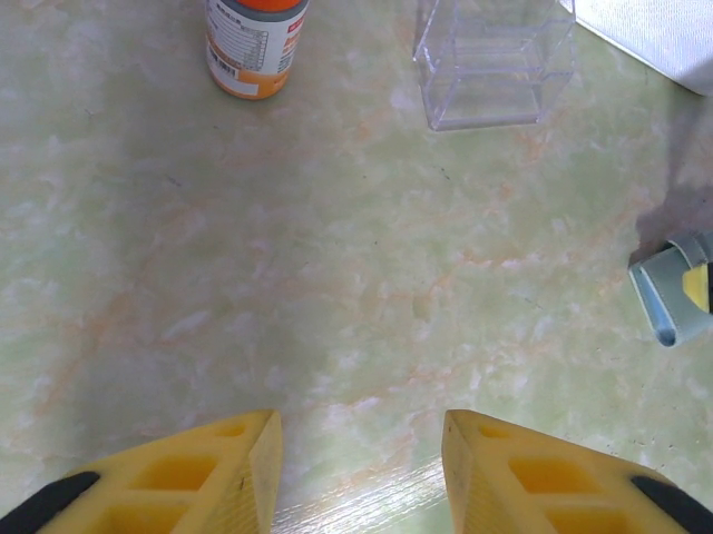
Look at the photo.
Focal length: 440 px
<question>If the gripper were to line up with the holder @ 666,298, would it shift left or right?</question>
<answer>Right.</answer>
<question>how far to the orange-capped bottle @ 254,45 from the fingertips
Give it in centimetres. Roughly is fine.</question>
<answer>21 centimeters.</answer>
<question>Along the approach vector, what's the offset from the TCP to the large white rounded case @ 657,33? Give it in centimetres. Roughly is fine.</question>
<answer>36 centimeters.</answer>
<question>The large white rounded case @ 657,33 sideways from the fingers: how far? Give it in centimetres. Roughly is fine.</question>
<answer>Right by 25 centimeters.</answer>
